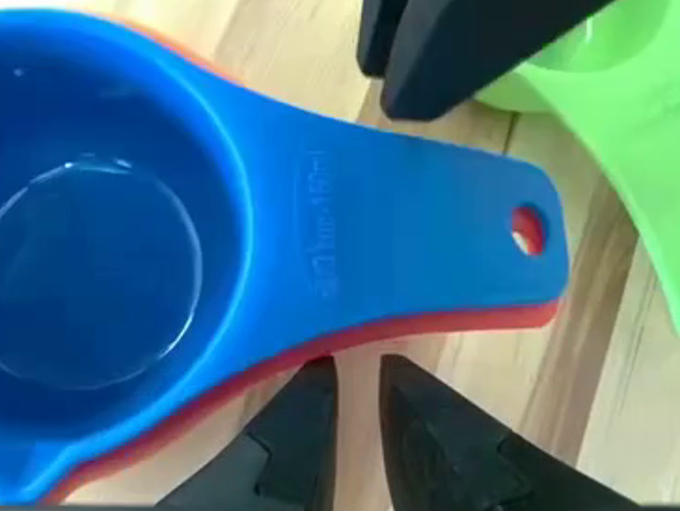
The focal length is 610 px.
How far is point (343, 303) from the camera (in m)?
0.098
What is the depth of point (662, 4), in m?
0.152
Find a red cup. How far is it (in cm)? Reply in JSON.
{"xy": [451, 321], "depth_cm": 10.9}
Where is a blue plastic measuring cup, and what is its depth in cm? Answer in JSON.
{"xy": [81, 247], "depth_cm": 13.3}
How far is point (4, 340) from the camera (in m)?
0.128
